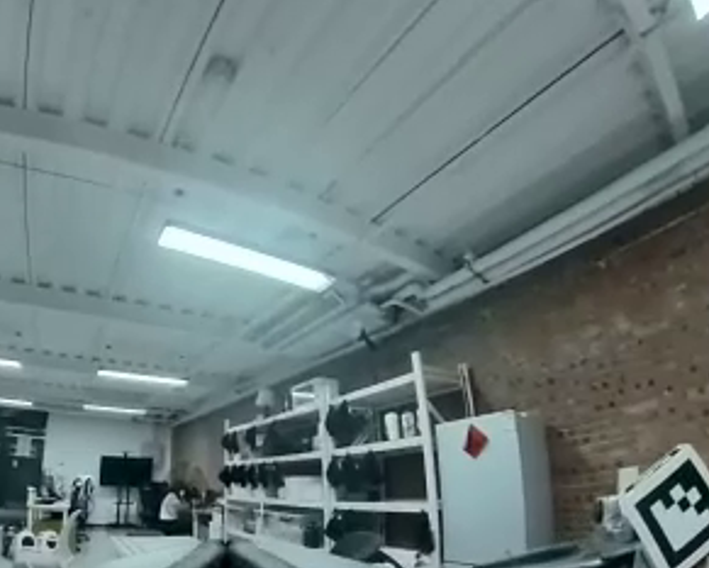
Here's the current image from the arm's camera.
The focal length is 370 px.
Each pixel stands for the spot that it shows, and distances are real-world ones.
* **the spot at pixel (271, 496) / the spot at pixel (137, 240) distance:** 2.71 m
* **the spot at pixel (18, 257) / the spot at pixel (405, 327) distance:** 3.45 m
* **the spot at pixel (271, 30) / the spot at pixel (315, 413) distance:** 2.89 m
